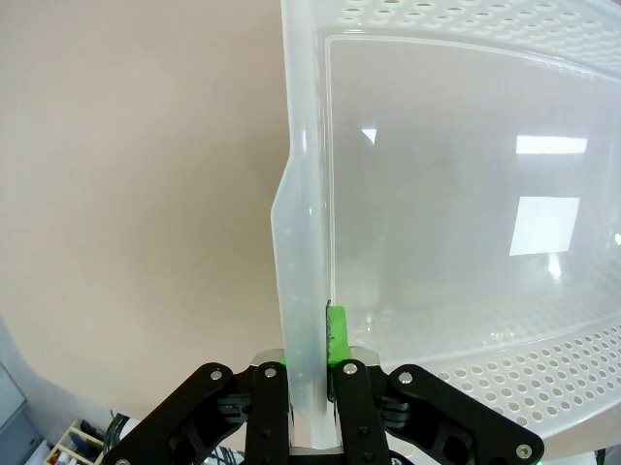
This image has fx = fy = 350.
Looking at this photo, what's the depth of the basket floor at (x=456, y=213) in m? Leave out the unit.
0.217
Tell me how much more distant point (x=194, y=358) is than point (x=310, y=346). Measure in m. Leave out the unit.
0.204
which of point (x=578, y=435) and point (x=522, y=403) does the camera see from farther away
point (x=578, y=435)
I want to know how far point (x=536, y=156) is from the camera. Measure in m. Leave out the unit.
0.194
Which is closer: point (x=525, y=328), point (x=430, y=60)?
point (x=430, y=60)
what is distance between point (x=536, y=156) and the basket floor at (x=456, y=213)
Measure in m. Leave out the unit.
0.069
